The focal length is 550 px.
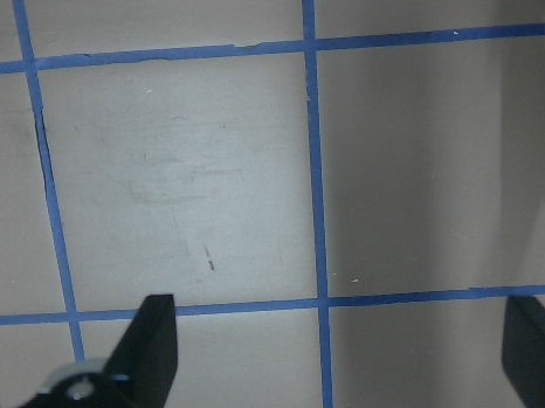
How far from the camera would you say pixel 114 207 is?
499 mm

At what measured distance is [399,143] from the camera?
469 millimetres

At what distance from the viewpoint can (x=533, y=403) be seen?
12.5 centimetres

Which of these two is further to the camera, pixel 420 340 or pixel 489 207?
pixel 420 340

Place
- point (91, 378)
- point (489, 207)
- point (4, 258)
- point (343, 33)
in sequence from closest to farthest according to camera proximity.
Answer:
point (91, 378)
point (343, 33)
point (489, 207)
point (4, 258)

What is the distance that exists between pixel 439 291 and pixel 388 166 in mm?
130

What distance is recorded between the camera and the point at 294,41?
44.9cm

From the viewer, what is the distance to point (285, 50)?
17.76 inches

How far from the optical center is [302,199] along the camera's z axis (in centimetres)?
48.8

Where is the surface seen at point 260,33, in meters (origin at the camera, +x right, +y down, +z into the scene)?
(-0.010, -0.142, 0.448)

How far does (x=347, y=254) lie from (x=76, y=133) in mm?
262

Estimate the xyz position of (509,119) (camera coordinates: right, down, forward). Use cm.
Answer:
(20.4, -7.2, 45.8)

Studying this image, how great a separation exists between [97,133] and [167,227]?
0.335 ft

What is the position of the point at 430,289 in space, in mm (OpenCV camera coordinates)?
(147, 79, 507)

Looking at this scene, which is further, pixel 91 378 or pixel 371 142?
pixel 371 142

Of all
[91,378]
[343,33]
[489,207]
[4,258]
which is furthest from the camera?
[4,258]

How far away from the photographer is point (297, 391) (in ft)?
1.785

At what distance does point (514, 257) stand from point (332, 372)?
0.666 ft

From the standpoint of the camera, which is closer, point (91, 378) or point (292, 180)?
point (91, 378)

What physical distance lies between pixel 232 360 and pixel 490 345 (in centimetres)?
24.8

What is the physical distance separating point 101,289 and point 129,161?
12.6cm

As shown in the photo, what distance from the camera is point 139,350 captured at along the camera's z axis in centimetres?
11.7

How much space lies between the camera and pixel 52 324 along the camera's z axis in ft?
1.757
